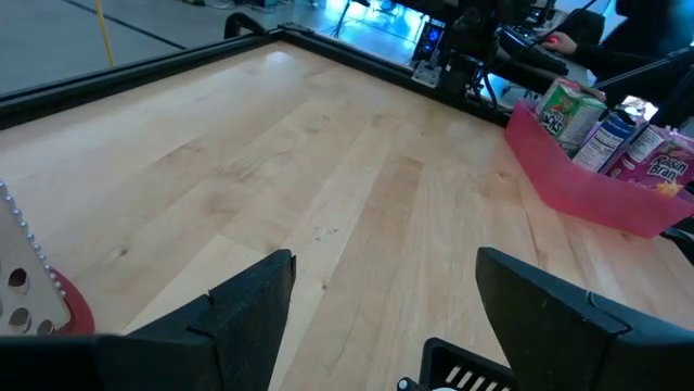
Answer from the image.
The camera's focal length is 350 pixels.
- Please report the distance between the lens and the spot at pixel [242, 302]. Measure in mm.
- Roughly 71 millimeters.
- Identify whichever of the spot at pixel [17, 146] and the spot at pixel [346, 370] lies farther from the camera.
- The spot at pixel [17, 146] sits farther back.
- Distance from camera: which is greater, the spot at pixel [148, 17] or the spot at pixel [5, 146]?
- The more distant is the spot at pixel [148, 17].
